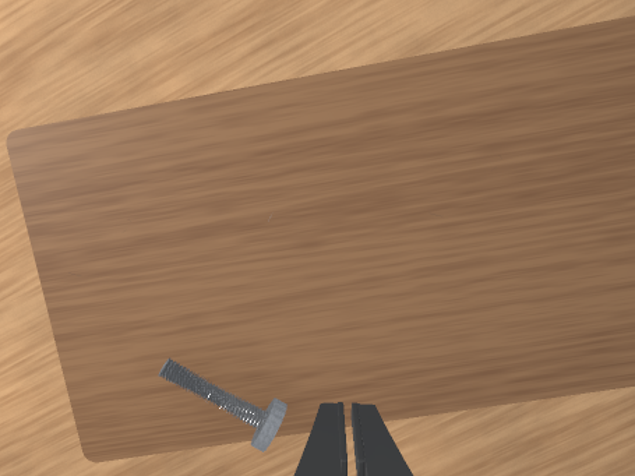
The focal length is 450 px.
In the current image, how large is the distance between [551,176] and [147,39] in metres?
0.239

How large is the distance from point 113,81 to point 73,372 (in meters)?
0.175

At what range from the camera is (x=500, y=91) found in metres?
0.247

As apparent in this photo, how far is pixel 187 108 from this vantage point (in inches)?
9.94

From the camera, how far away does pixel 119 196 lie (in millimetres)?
259

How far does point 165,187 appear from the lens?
0.258 meters

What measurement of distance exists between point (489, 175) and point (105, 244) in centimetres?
22.6

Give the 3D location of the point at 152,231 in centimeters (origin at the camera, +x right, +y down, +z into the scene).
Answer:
(-9.7, -0.4, 26.1)

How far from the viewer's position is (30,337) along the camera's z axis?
0.272 m

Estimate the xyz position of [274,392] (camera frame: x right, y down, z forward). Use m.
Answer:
(-0.026, 0.094, 0.270)

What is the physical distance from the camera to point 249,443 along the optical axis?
27.5 centimetres

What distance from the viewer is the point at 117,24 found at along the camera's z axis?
250 mm

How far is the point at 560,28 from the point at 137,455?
1.152 feet

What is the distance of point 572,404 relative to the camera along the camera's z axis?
0.873 ft
